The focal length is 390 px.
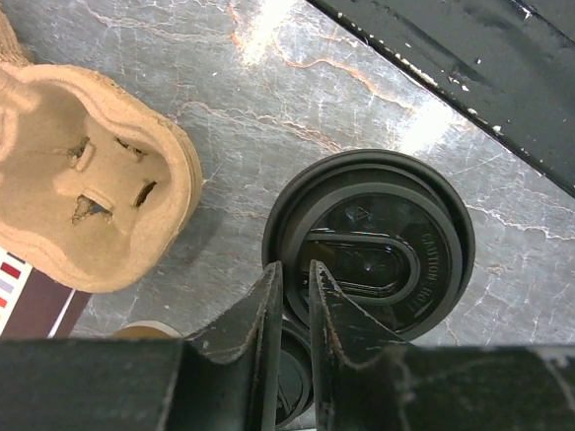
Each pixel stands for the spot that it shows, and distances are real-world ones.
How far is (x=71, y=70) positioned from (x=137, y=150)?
2.24 inches

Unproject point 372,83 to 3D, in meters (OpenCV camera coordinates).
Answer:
(0.051, -0.079, 0.229)

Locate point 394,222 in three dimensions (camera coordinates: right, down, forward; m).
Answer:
(0.040, 0.003, 0.146)

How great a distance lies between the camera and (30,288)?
0.28 metres

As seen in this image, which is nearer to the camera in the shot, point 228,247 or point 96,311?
point 228,247

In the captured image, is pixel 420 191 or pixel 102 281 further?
pixel 102 281

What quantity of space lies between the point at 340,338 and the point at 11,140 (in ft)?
0.65

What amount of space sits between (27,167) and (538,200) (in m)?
0.30

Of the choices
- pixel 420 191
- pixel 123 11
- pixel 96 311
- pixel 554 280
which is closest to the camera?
pixel 420 191

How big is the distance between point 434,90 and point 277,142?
0.325ft

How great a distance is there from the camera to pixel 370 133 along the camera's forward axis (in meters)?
0.24

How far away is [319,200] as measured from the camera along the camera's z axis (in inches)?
5.59

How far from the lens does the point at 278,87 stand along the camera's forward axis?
235mm

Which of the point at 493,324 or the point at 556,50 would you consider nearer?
the point at 556,50

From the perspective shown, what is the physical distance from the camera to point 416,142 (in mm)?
236

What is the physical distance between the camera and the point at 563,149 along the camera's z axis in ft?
0.75

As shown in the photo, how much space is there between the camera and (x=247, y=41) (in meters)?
0.23

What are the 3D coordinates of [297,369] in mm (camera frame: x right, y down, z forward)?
(7, 108, 268)

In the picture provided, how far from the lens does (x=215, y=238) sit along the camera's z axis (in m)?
0.26

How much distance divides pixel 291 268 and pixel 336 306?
0.167ft

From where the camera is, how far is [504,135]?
23.0cm

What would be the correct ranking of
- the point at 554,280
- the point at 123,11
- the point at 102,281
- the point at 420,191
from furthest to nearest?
the point at 554,280 → the point at 123,11 → the point at 102,281 → the point at 420,191

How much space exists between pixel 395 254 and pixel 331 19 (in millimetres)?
148
